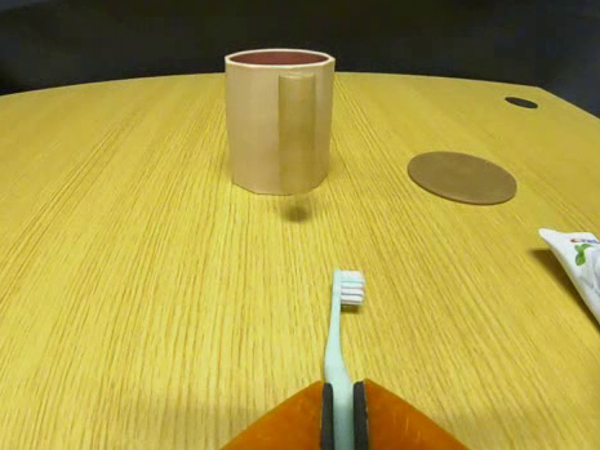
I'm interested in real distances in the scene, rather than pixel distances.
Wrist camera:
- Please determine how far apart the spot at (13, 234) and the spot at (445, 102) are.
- Looks like 20 inches.
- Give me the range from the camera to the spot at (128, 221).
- 10 inches, roughly.
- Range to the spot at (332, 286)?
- Somewhere near 8 inches.
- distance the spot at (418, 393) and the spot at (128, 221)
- About 8 inches, straight-line.
